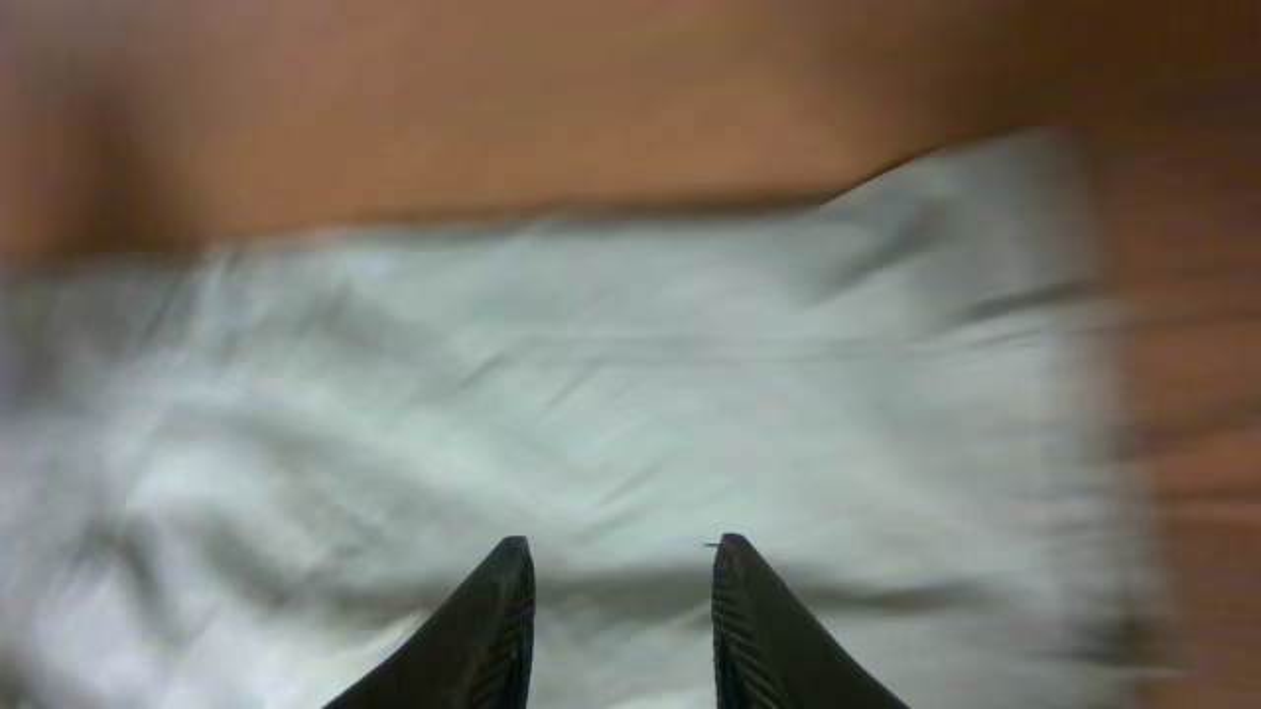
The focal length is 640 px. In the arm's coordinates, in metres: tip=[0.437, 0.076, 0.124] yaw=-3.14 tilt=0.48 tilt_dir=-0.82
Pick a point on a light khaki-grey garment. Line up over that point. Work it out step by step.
Light khaki-grey garment: at (808, 381)
Spot straight below the gripper: (754, 423)
Error right in the image ≈ 0.017 m
Error up in the image ≈ 0.015 m
Image right, in the arm's axes = (cos(yaw), sin(yaw)) = (cos(-3.14), sin(-3.14)) = (-1.000, -0.002)
Image up, in the arm's axes = (-sin(yaw), cos(yaw)) = (0.002, -1.000)
Move = error right · image right + error up · image up = 0.017 · (-1.000, -0.002) + 0.015 · (0.002, -1.000) = (-0.017, -0.015) m
Goal = tip + move = (0.437, 0.076) + (-0.017, -0.015) = (0.420, 0.061) m
Length of the move = √((-0.017)² + (-0.015)²) = 0.023 m
Lined up to begin with (within 0.02 m)? 0.023 ≥ 0.02, so no
